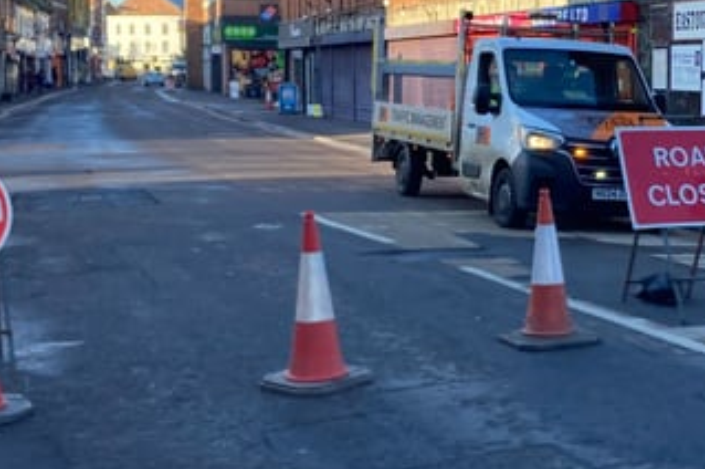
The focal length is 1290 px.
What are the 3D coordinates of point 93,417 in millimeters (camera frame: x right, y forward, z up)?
(-1355, 7273, -959)

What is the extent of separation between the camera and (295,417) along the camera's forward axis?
7.02 metres

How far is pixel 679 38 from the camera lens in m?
21.8

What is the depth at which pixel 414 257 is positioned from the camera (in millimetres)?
12658

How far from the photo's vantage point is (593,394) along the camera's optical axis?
7192mm

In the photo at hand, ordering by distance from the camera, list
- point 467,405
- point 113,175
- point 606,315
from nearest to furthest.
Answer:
point 467,405, point 606,315, point 113,175

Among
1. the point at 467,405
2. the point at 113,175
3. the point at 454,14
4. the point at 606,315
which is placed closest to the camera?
the point at 467,405

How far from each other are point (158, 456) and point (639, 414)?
2427 mm

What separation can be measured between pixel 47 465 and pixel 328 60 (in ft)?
157

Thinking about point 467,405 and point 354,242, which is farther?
point 354,242

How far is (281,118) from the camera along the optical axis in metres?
49.3

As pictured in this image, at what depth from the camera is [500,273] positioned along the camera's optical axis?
38.0ft

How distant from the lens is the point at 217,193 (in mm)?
19547

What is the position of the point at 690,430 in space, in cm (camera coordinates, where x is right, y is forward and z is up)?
(169, 641, -99)

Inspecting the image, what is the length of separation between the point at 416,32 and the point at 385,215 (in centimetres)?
336

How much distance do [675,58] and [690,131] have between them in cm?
1291

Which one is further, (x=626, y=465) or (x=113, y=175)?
(x=113, y=175)

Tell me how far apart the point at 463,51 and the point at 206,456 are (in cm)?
1080

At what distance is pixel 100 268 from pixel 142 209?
506 centimetres

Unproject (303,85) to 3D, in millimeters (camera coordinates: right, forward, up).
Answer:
(-2210, 59988, 6877)

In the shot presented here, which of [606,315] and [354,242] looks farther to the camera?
[354,242]

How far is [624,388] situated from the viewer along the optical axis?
730cm

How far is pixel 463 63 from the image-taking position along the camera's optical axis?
1647 cm
